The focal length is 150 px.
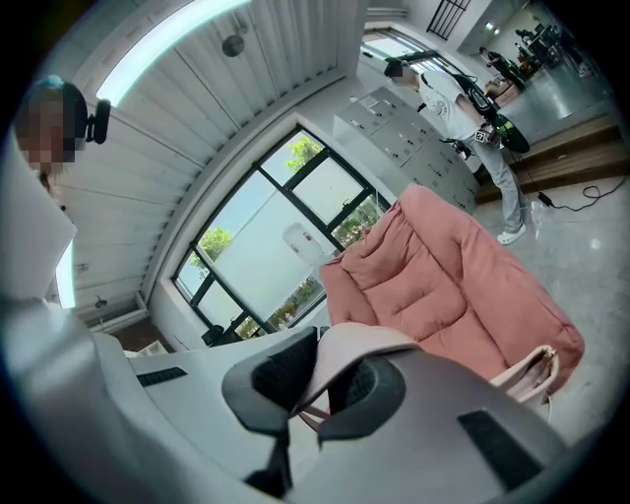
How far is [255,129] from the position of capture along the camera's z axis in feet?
5.306

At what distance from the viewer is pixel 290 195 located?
6.715 ft

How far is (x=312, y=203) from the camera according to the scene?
207.0 centimetres

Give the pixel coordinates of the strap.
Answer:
[346,353]

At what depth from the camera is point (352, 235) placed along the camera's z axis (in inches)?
83.13

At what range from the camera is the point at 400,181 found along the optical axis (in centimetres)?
141.7

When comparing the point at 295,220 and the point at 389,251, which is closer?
the point at 389,251

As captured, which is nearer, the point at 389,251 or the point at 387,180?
the point at 389,251

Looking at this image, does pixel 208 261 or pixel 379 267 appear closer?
pixel 379 267

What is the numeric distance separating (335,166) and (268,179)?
1022 millimetres

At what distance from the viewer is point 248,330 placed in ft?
7.393

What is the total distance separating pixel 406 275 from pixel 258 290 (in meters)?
2.154

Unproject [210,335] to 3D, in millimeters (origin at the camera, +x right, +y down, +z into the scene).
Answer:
(-1475, 1093, 1615)

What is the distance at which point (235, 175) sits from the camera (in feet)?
6.337

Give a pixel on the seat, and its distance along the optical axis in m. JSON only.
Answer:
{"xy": [448, 281], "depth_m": 0.438}

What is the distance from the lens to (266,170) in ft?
6.801

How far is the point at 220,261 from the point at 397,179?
276.7 cm

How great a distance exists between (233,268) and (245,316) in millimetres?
822

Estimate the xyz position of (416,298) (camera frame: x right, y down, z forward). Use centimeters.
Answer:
(40.0, 18.0, 53.4)
